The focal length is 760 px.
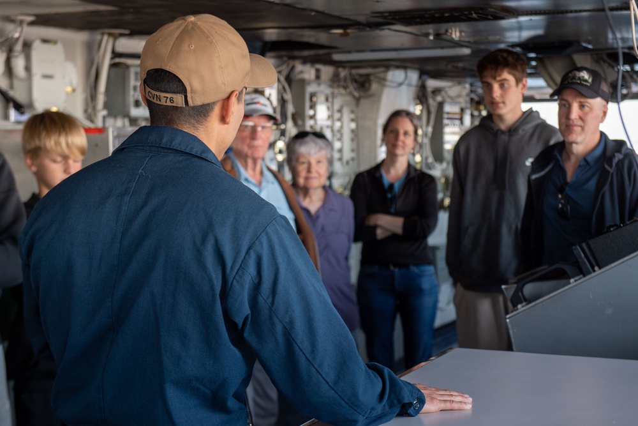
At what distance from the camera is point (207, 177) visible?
4.01 ft

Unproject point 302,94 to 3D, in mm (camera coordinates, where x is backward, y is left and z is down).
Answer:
(-5059, 112, -788)

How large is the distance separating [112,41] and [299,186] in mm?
1369

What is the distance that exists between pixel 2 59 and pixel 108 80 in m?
0.67

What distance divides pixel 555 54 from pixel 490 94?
1412mm

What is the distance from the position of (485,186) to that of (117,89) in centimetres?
198

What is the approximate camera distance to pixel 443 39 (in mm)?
3896

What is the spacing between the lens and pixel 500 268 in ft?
10.2

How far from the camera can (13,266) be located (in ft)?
8.17

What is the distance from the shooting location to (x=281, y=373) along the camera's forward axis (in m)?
1.24

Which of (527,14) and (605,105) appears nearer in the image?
(605,105)

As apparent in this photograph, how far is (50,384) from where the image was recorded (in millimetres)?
2746

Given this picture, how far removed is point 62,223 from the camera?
49.4 inches

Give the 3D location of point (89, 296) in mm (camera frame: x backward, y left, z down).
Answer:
(-1240, 374, 135)

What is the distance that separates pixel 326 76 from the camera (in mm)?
5422

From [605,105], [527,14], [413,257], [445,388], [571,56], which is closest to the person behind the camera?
[445,388]

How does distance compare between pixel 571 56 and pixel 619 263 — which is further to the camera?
pixel 571 56

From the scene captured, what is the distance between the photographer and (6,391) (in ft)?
8.00

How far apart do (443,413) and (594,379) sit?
41 centimetres

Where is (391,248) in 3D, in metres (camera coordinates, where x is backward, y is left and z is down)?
(-3.62, -0.34, 0.17)

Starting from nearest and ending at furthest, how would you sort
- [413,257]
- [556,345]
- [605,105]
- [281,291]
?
1. [281,291]
2. [556,345]
3. [605,105]
4. [413,257]

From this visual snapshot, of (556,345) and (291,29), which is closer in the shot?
(556,345)

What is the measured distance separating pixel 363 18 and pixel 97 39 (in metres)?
1.48
